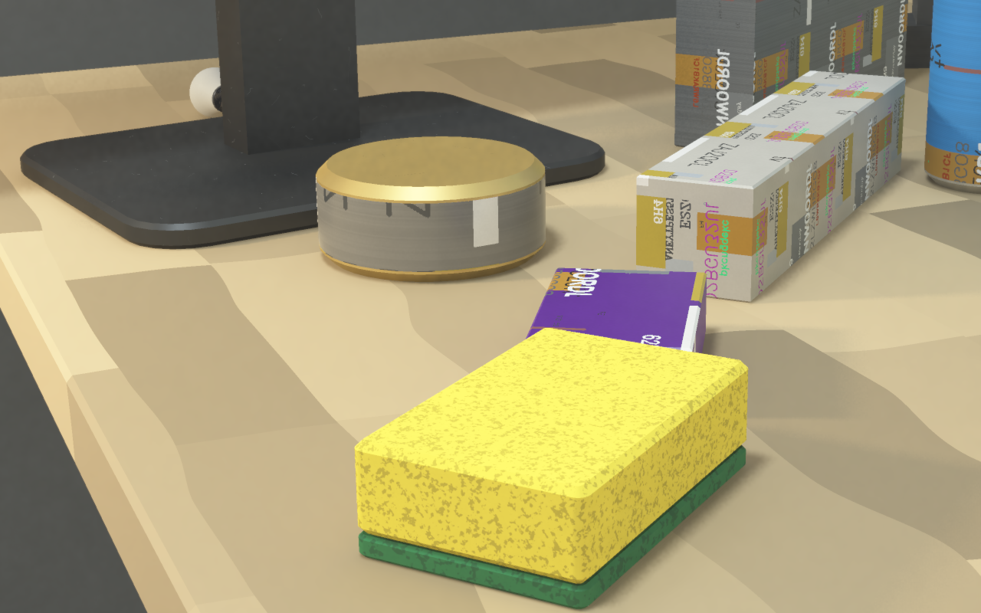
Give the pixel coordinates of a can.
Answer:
(431, 208)

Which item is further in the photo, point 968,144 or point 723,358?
point 968,144

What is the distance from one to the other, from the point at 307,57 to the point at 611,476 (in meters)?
0.426

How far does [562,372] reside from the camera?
1.619 feet

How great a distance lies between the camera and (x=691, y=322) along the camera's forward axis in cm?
55.9

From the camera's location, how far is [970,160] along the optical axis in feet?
2.508

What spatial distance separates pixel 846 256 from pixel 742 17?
17.0 cm

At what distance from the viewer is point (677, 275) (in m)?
0.603

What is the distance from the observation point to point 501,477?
17.02 inches

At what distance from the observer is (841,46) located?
90.1cm

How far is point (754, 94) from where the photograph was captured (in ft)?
2.723

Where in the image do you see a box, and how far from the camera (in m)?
(770,181), 0.644 m

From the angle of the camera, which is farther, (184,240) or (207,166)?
(207,166)

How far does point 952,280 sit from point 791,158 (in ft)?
0.232

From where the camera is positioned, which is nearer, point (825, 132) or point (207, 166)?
point (825, 132)

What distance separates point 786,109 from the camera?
2.428 ft

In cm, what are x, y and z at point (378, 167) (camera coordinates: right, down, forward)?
(-4.1, -5.1, 68.8)

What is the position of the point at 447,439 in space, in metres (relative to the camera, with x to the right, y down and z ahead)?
(-0.010, 0.032, 0.451)
